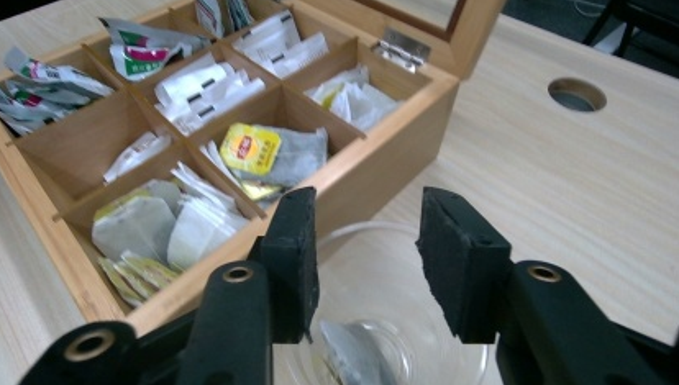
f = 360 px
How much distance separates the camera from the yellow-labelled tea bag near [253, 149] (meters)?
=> I'd say 0.207 meters.
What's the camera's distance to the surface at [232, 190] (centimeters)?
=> Roughly 17.8 centimeters.
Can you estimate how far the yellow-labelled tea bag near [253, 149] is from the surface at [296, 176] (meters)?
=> Estimated: 0.030 meters.
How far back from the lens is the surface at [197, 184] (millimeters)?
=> 187 millimeters, roughly.
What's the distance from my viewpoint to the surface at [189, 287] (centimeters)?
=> The surface at [189, 287] sits about 14.5 centimeters away.
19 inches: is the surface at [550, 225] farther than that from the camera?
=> nope
